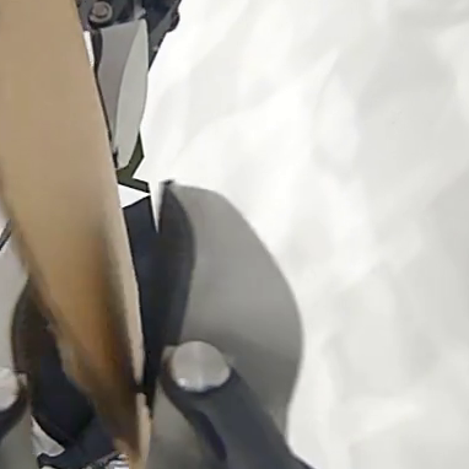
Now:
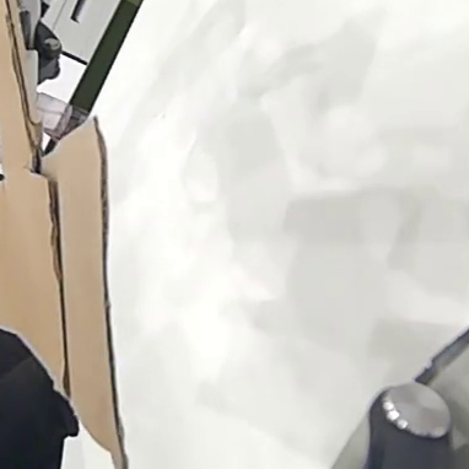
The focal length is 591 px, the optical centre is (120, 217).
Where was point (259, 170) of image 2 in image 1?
[423, 53]
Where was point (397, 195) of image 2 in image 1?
out of view
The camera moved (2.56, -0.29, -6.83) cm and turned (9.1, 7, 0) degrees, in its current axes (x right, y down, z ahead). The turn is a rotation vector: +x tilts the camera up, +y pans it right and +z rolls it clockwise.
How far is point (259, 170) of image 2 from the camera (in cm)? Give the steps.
Same point in image 1: (423, 53)
Lens distortion: too large to triangulate
Estimated depth ~ 39.6 cm
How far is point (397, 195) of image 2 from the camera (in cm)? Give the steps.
Same point in image 1: out of view, so can't triangulate
Estimated depth ~ 28.1 cm
